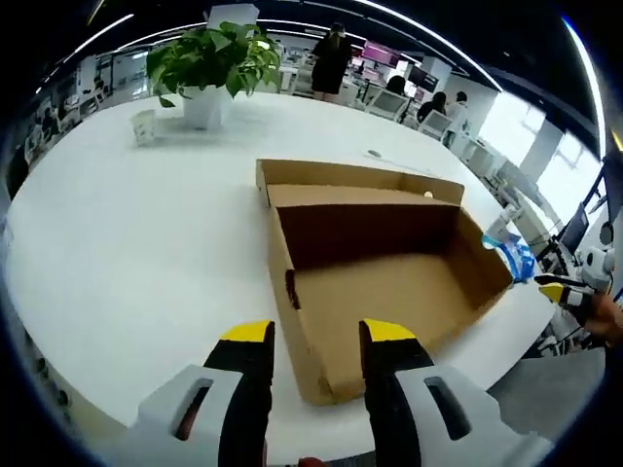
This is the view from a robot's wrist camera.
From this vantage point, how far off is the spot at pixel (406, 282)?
25.7 centimeters.
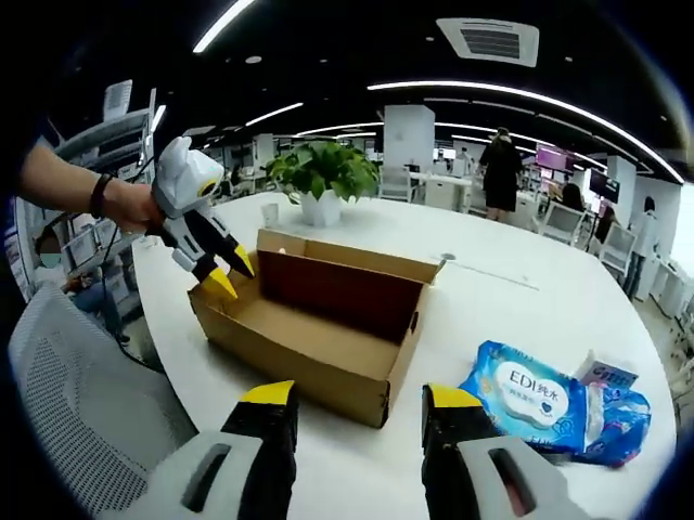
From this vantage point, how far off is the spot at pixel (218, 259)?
56.2 centimeters.
